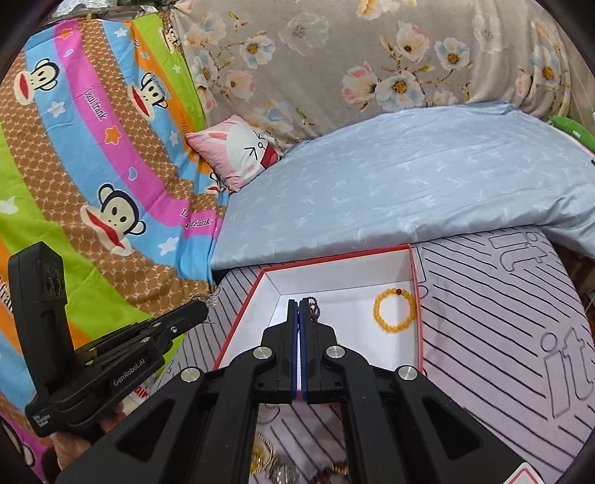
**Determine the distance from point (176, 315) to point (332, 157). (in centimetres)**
Approx. 75 cm

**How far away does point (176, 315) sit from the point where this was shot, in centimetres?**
Approx. 15 cm

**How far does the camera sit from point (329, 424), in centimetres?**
Approx. 20 cm

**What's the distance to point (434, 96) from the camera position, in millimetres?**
Approx. 730 mm

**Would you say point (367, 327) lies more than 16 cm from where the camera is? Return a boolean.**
True

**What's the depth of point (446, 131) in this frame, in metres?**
Approx. 0.59 m

